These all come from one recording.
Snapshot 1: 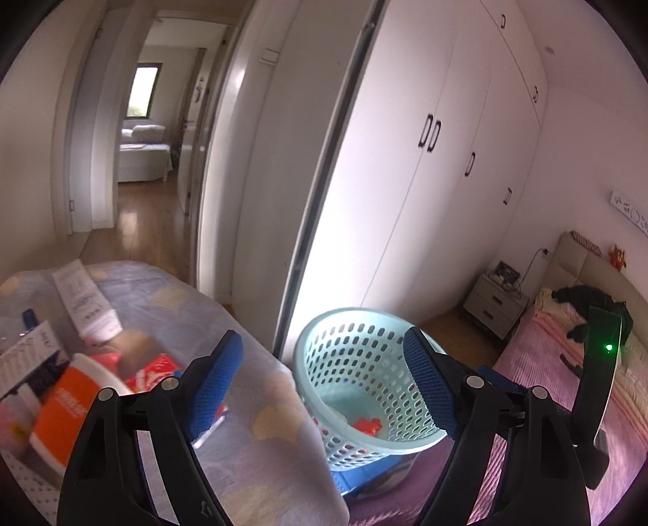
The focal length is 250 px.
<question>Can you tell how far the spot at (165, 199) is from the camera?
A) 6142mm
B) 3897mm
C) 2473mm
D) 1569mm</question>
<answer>C</answer>
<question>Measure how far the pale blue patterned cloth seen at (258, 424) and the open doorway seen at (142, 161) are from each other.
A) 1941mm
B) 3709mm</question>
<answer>B</answer>
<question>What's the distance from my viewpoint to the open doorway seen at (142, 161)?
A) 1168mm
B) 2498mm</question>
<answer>B</answer>
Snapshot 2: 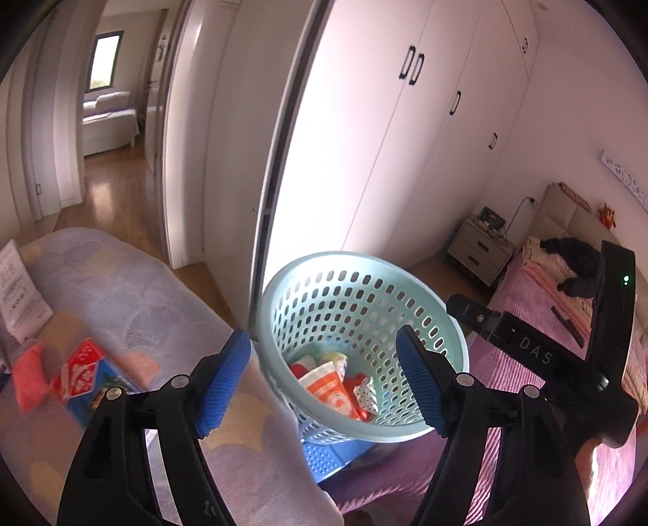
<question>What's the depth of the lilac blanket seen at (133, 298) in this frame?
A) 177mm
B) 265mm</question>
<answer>A</answer>
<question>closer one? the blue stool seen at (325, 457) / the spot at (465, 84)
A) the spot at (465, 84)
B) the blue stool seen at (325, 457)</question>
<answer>B</answer>
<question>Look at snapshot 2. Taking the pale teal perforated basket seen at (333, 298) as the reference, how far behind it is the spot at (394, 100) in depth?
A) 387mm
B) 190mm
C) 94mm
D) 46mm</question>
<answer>B</answer>
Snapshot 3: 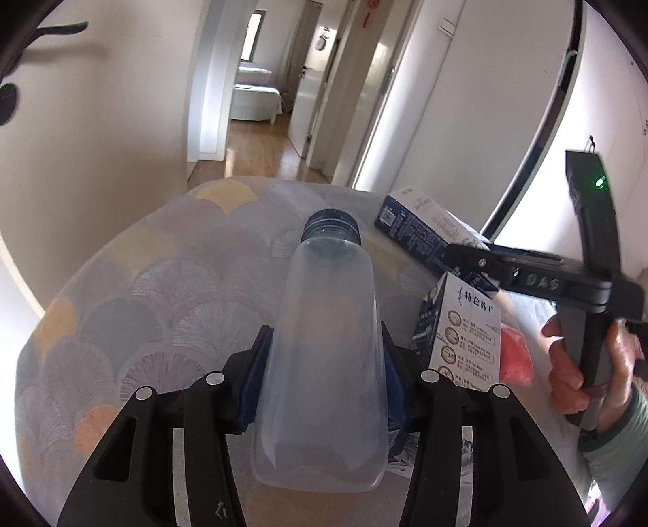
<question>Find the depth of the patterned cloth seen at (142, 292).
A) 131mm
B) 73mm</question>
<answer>A</answer>
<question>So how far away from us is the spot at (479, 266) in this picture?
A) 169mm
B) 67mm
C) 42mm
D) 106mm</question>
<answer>A</answer>
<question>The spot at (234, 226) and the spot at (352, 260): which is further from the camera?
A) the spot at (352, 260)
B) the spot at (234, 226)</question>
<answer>B</answer>
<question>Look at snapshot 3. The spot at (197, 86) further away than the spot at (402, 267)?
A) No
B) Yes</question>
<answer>B</answer>
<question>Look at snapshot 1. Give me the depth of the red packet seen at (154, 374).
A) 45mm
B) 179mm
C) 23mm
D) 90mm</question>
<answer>B</answer>
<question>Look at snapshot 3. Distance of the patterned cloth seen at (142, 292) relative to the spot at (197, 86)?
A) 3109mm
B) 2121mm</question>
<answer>B</answer>
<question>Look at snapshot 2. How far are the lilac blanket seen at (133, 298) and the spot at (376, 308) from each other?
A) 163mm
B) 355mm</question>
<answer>B</answer>
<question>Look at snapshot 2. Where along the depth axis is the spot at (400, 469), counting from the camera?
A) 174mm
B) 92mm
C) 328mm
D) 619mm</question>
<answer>C</answer>
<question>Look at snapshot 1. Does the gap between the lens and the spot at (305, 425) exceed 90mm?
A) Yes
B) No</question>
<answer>A</answer>
